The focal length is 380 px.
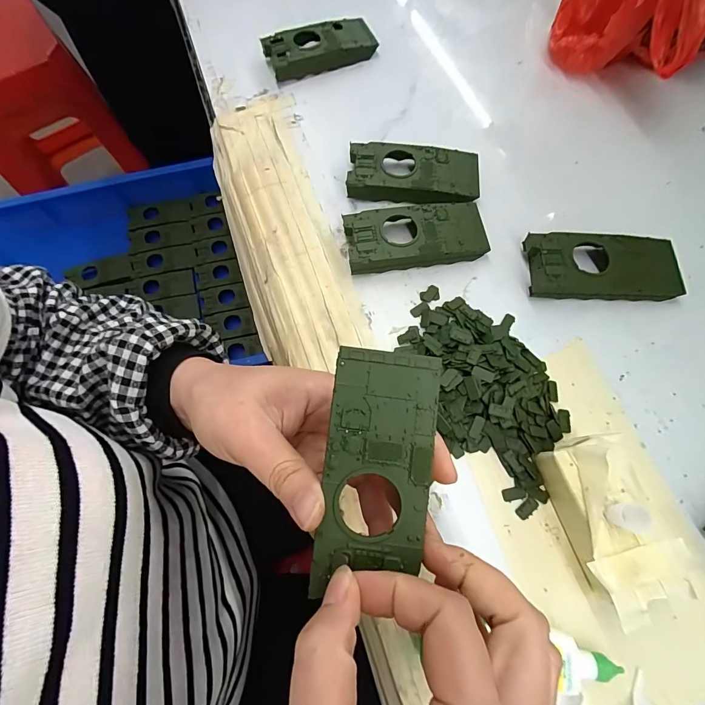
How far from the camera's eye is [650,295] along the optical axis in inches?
10.53

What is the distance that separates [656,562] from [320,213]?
0.308 m

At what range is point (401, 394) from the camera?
163 millimetres

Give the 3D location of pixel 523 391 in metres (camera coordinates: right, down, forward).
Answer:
(0.108, 0.025, 0.241)

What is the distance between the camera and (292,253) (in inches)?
11.53

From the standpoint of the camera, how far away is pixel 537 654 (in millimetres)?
127

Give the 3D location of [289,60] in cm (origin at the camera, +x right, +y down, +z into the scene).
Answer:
(-5.8, -27.2, 35.3)

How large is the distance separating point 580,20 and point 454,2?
11.46 inches

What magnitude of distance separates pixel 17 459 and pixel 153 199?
61.4cm

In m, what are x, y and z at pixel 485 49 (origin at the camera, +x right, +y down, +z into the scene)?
(0.211, -0.481, 0.602)

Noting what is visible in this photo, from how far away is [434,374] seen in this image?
0.542ft

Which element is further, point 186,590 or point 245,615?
point 245,615

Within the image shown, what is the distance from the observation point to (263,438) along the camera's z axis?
177mm

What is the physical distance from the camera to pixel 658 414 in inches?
9.74

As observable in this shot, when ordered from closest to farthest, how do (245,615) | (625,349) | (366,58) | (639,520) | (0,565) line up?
1. (0,565)
2. (639,520)
3. (625,349)
4. (245,615)
5. (366,58)

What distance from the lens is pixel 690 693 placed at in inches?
7.83

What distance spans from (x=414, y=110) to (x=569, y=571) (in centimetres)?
38.4

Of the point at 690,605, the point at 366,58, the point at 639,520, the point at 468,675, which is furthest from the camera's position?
the point at 366,58

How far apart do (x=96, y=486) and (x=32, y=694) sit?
2.99 inches

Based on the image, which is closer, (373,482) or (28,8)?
(373,482)

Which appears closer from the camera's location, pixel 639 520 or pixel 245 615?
pixel 639 520

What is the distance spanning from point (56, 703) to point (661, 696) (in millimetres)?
283

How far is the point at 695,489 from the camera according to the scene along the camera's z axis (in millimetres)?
232
